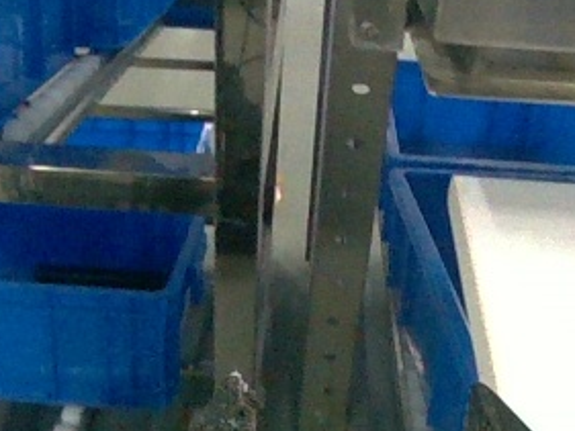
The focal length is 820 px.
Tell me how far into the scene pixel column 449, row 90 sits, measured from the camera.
About 51.1 cm
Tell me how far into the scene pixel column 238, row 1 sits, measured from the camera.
About 58.1 cm
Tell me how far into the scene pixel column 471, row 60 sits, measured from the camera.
About 50.7 cm
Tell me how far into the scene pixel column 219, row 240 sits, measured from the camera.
About 69.6 cm
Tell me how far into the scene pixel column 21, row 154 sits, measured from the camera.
About 67.8 cm
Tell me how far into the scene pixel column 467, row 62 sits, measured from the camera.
About 51.0 cm
